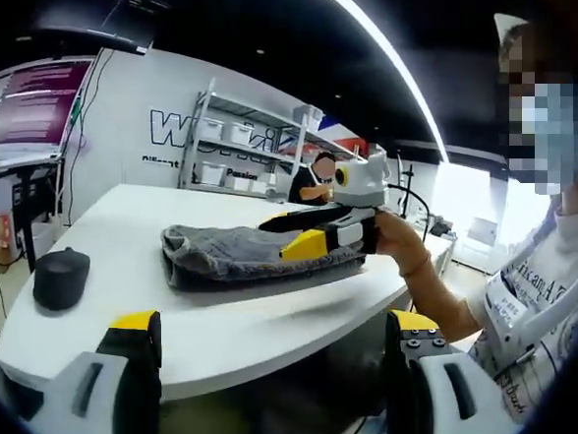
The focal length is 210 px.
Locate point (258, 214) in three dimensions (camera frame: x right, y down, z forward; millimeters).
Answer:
(-119, -11, 791)

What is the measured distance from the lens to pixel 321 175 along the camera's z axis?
188.1 cm

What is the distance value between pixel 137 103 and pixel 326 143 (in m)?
3.134

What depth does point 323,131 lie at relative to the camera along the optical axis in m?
4.239

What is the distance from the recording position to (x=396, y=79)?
94.70 inches

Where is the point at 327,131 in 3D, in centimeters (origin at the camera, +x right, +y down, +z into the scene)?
(87.9, -190.6, 430.9)

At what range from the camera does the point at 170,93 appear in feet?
6.827

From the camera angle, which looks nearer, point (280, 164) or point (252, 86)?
point (252, 86)

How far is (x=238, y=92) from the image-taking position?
272.8cm

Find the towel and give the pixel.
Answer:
[248,252]

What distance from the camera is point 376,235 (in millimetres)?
274

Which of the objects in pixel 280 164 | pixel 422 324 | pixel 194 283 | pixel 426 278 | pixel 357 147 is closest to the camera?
pixel 422 324

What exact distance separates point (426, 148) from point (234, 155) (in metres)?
5.089

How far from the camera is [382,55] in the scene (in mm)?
1943

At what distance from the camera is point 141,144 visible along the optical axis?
6.631 feet

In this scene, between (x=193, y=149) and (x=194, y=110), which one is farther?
(x=194, y=110)

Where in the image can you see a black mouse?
[61,277]

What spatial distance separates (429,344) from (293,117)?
146.26 inches

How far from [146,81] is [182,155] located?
121.5 centimetres
